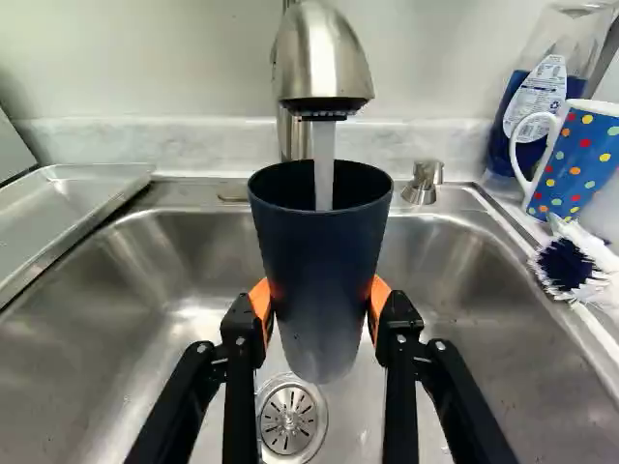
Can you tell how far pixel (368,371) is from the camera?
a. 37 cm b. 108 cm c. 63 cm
a. 37 cm
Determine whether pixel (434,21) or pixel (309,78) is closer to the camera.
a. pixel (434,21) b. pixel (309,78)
b. pixel (309,78)
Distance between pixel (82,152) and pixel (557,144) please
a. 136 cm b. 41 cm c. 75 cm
c. 75 cm
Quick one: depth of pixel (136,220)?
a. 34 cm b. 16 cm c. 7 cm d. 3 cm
a. 34 cm
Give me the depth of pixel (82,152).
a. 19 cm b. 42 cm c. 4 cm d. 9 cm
b. 42 cm
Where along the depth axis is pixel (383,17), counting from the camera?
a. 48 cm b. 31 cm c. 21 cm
b. 31 cm
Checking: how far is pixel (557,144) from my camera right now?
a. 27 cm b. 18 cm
a. 27 cm
